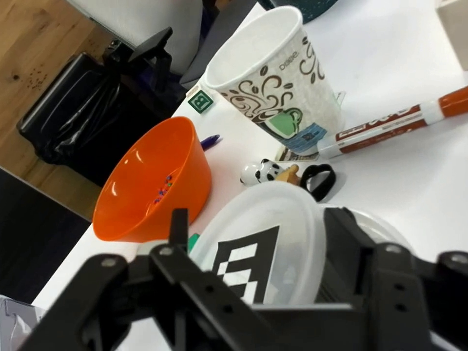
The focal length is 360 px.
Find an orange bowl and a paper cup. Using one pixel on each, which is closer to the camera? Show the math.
Orange bowl: pixel (158, 183), depth ≈ 50.5 cm
Paper cup: pixel (264, 72), depth ≈ 27.4 cm
Depths: 27.4 < 50.5
Answer: paper cup
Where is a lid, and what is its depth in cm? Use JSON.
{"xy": [260, 246], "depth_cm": 20.9}
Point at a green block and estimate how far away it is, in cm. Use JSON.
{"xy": [199, 101], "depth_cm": 56.3}
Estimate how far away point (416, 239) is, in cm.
22.4
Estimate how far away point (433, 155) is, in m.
0.253
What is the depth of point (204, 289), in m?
0.094
